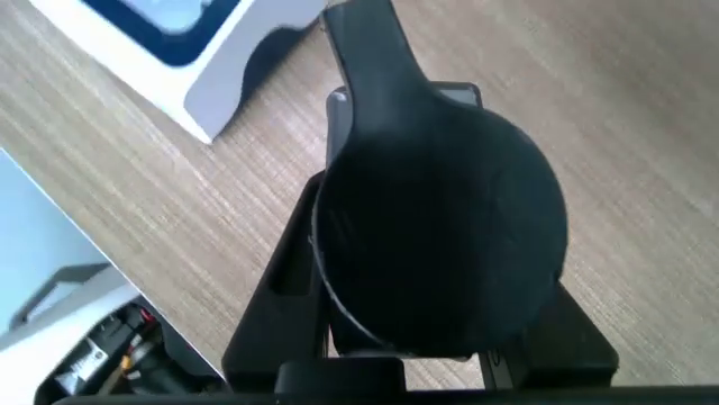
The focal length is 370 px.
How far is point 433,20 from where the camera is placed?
21.9 cm

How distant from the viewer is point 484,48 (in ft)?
0.716

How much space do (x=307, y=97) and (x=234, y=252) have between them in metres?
0.096

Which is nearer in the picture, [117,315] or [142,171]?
[142,171]

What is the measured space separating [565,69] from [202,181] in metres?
0.222

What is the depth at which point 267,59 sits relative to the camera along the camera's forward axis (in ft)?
0.621

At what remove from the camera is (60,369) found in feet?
2.046

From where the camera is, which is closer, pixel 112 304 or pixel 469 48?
pixel 469 48

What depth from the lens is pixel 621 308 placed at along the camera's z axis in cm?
20.4

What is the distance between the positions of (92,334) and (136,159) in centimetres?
60.5

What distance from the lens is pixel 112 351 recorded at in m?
0.638

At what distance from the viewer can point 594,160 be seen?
21.3 centimetres

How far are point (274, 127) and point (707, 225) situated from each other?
0.256m

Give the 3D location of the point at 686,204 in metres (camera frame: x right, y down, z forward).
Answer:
(0.192, 0.002, 0.212)

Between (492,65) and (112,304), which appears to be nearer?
(492,65)

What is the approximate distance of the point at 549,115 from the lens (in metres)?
0.215

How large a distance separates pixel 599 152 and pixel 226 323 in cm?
23.2

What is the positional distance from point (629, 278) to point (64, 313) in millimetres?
795

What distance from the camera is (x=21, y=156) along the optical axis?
20.0 centimetres

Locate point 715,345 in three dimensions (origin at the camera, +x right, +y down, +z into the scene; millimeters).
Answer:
(199, 80, 203)

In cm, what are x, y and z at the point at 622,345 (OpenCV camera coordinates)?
(14.7, 8.0, 20.1)
